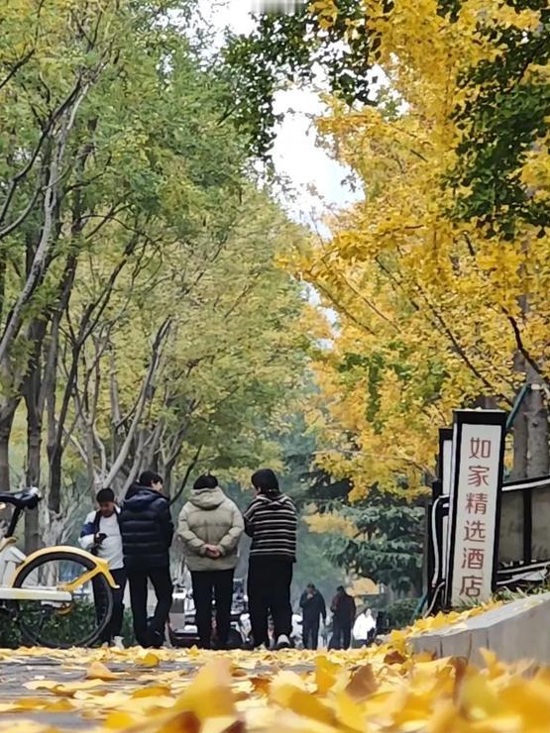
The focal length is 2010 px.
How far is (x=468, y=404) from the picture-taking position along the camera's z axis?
32824mm

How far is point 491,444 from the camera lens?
14725 millimetres

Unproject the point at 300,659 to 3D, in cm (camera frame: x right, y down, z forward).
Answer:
(16, 179, 1240)

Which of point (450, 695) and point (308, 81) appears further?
point (308, 81)

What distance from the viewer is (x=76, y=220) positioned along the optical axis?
30.7 metres

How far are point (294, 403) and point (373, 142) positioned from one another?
2364 cm

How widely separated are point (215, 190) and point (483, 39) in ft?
54.3

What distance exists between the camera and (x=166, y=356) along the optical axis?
1668 inches

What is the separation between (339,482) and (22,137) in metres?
28.4

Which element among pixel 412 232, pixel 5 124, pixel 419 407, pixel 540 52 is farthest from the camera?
pixel 419 407

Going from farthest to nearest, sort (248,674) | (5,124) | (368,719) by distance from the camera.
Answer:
(5,124)
(248,674)
(368,719)

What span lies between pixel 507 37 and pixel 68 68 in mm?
9017

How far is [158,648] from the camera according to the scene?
18.0m

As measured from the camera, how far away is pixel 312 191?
4145cm

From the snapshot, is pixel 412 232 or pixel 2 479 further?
pixel 2 479

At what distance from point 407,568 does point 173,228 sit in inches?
1061

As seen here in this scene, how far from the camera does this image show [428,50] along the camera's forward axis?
20018 millimetres

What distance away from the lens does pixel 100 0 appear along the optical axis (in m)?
27.6

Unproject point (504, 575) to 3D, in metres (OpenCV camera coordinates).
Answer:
(1.73, 1.57, 15.17)

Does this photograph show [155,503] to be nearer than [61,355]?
Yes

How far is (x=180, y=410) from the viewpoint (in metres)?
46.9

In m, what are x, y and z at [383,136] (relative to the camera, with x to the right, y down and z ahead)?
(1.40, -2.99, 25.94)

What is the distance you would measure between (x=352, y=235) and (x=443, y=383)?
8246 millimetres
